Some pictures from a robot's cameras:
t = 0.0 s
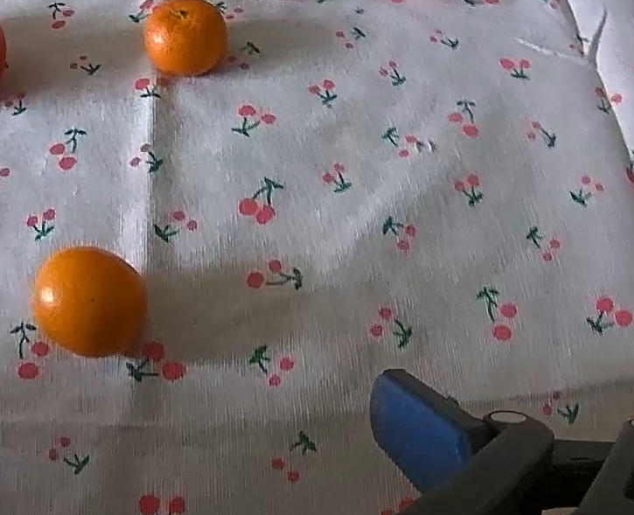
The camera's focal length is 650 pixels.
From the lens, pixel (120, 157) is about twenty-two centimetres away.
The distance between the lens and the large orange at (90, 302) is seventeen centimetres.
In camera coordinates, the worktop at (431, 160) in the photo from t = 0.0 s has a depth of twenty-three centimetres.
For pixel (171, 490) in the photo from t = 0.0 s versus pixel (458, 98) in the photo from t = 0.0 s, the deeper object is pixel (458, 98) in the photo from t = 0.0 s.
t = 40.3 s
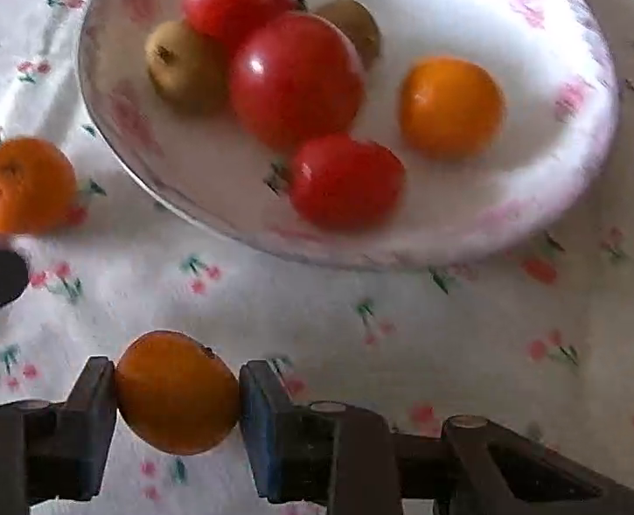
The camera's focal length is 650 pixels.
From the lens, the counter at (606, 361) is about eighteen centimetres away.
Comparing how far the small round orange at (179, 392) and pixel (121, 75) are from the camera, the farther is pixel (121, 75).
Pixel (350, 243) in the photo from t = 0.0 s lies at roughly twenty-one centimetres from the camera.
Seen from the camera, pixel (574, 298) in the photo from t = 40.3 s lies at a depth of nineteen centimetres.
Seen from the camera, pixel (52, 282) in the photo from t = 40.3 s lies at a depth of nineteen centimetres.
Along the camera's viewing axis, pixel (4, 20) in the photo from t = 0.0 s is twenty-five centimetres out.
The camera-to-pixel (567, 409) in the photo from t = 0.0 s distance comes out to nineteen centimetres.
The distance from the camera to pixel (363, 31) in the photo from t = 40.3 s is twenty-one centimetres.
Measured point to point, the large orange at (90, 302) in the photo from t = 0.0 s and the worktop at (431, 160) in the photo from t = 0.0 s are thirteen centimetres apart.
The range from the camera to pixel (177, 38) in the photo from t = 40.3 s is nineteen centimetres.
